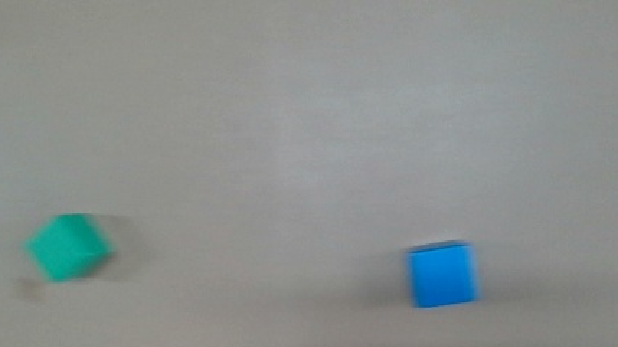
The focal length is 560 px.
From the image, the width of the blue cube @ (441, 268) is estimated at 0.052 meters.
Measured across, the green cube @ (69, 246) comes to 0.065 meters.
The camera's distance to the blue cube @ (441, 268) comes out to 0.471 meters.
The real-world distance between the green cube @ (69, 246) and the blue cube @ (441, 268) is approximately 0.344 meters.
